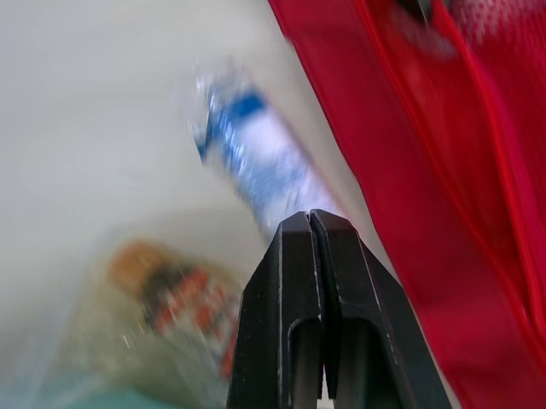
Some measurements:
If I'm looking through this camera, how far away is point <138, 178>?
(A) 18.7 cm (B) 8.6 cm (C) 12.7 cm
C

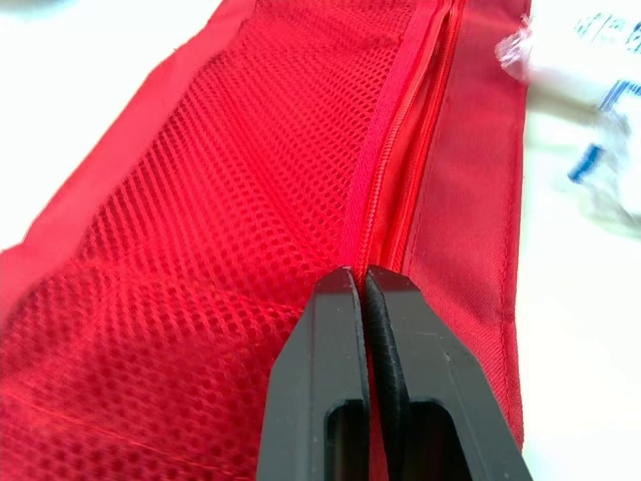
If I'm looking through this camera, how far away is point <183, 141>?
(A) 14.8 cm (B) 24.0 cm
A

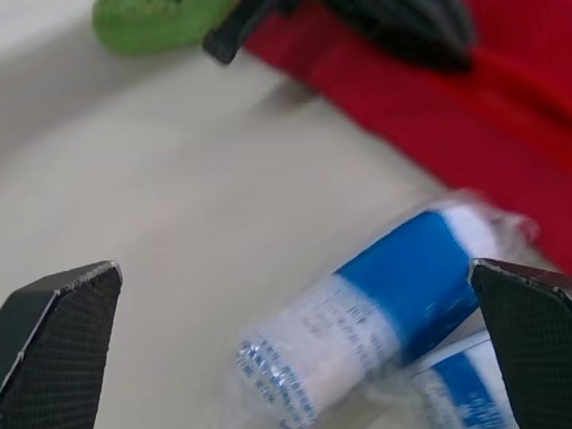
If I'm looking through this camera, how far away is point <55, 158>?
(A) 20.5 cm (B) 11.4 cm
A

